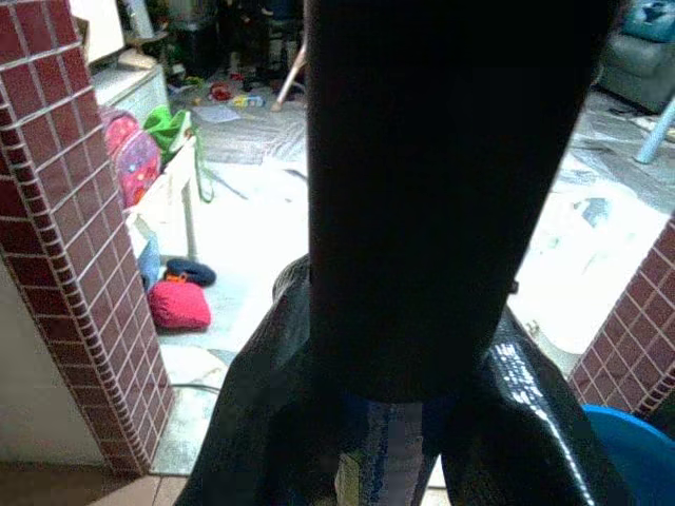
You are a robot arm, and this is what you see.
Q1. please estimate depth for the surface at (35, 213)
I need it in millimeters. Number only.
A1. 456

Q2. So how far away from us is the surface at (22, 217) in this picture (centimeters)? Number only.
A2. 45

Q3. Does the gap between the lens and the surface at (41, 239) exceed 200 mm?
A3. yes

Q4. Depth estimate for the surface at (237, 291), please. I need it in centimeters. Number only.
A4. 115

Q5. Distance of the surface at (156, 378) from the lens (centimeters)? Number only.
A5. 81

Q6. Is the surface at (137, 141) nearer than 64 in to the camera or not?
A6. yes

